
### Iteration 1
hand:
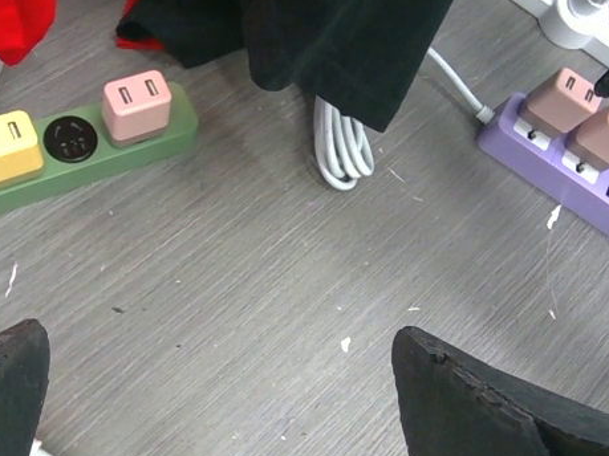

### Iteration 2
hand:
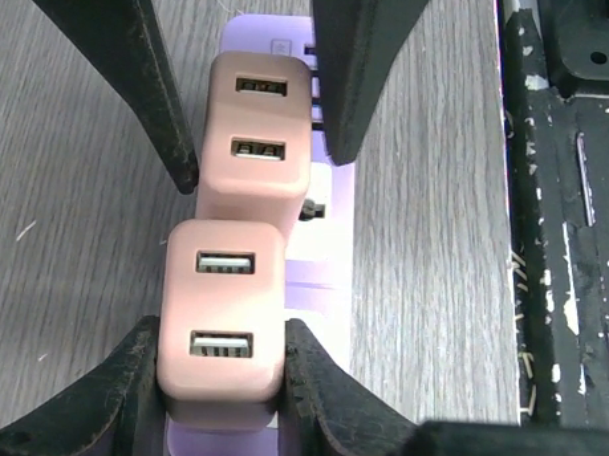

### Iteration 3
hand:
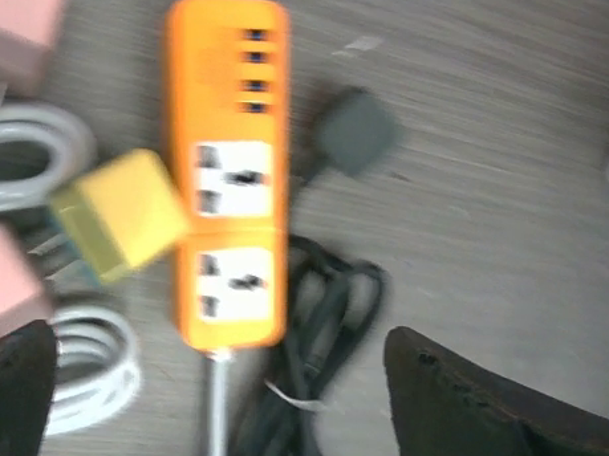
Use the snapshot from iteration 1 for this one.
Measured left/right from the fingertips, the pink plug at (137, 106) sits 5 cm to the left.
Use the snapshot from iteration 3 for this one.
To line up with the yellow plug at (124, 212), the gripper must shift left.
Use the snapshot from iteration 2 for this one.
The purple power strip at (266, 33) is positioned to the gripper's right.
